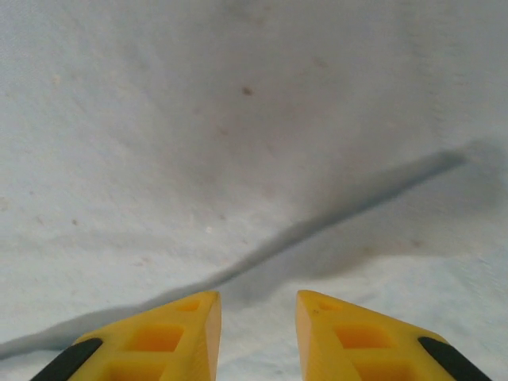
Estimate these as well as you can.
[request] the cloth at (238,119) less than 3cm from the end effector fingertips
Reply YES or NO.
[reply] NO.
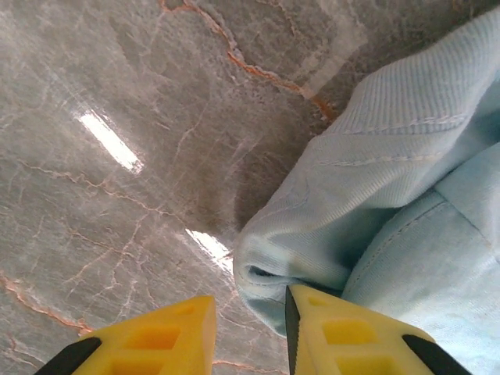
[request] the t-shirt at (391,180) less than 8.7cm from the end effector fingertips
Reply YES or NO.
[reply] YES.
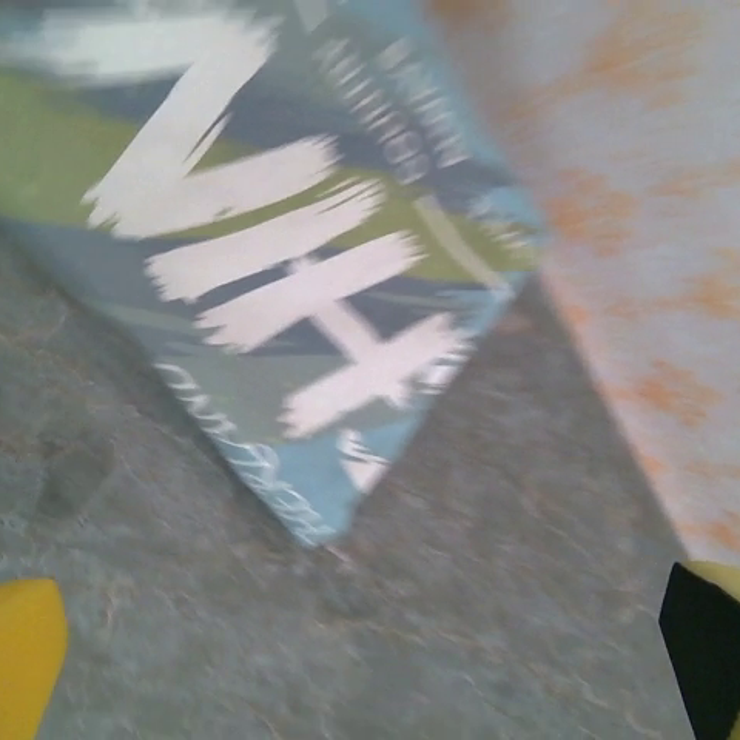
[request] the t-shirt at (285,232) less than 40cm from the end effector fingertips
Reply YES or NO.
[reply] YES.
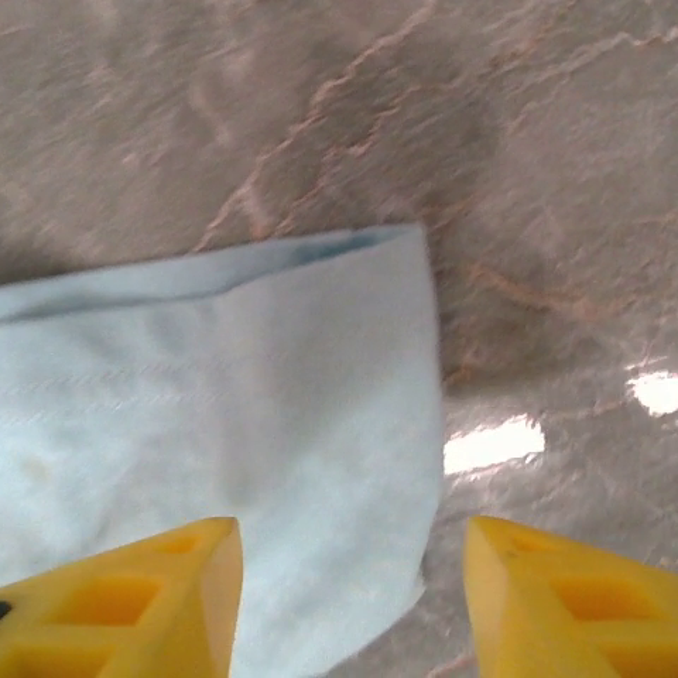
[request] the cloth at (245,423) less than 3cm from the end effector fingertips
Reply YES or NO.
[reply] NO.
